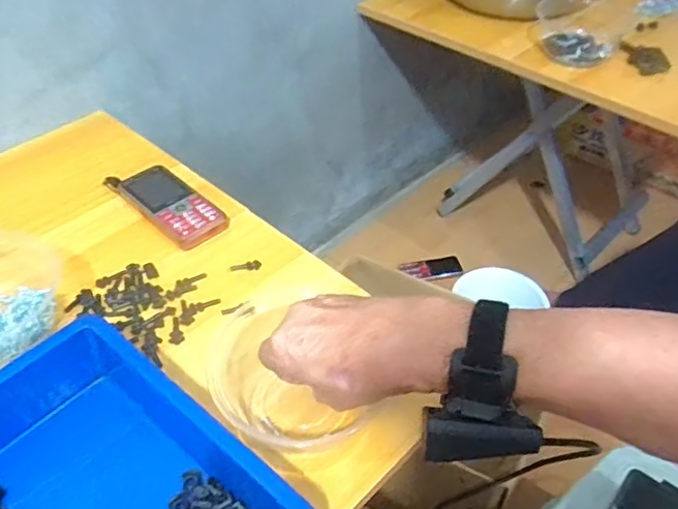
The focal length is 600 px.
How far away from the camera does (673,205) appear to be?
1514 mm

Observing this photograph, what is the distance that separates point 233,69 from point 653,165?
3.769 feet

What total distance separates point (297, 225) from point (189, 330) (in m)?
0.693

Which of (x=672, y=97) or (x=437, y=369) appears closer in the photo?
(x=437, y=369)

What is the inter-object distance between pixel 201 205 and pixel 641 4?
0.845 metres

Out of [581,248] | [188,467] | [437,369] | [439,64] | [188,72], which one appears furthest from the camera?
[439,64]

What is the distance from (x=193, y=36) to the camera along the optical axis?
843mm

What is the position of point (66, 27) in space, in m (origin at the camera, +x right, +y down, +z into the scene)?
(-0.320, -0.265, 0.708)

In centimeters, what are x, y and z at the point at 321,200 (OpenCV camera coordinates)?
(-3.6, -11.1, 124.6)

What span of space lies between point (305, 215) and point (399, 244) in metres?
0.261

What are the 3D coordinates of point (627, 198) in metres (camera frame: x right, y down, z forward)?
(0.662, -0.128, 1.390)

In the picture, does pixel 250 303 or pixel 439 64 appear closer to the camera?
pixel 250 303

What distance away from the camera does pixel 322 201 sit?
125.0 centimetres

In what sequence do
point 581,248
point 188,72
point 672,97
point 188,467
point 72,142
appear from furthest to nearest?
1. point 581,248
2. point 672,97
3. point 188,72
4. point 72,142
5. point 188,467

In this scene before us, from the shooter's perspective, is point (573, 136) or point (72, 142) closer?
point (72, 142)

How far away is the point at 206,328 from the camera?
0.527 meters

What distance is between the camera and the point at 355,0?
1047mm

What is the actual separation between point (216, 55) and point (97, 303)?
0.480m

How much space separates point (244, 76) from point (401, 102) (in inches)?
18.57

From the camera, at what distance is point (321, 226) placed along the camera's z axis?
1.275m

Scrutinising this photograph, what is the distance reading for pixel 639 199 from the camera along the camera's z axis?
136.9 cm

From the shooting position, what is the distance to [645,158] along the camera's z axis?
1541 mm

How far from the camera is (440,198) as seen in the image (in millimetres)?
1482
